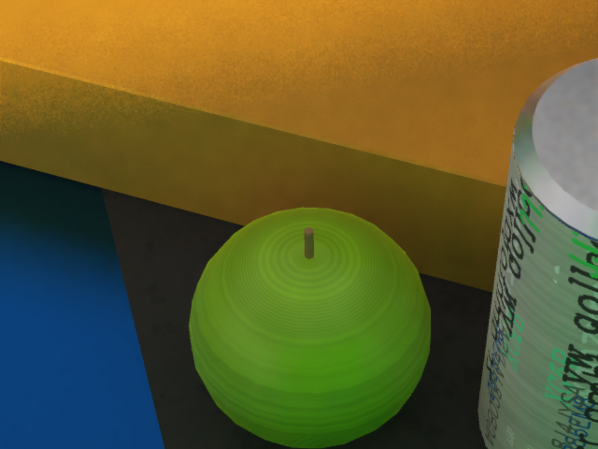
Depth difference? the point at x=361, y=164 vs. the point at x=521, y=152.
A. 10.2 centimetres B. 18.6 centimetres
A
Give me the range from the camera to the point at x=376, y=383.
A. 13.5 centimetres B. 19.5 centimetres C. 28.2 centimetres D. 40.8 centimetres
D
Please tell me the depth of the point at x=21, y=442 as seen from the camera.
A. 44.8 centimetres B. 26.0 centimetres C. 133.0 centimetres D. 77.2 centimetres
A
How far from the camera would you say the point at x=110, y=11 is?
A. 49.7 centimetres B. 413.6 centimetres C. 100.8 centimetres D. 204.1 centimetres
A
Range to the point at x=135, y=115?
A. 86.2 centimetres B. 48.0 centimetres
B
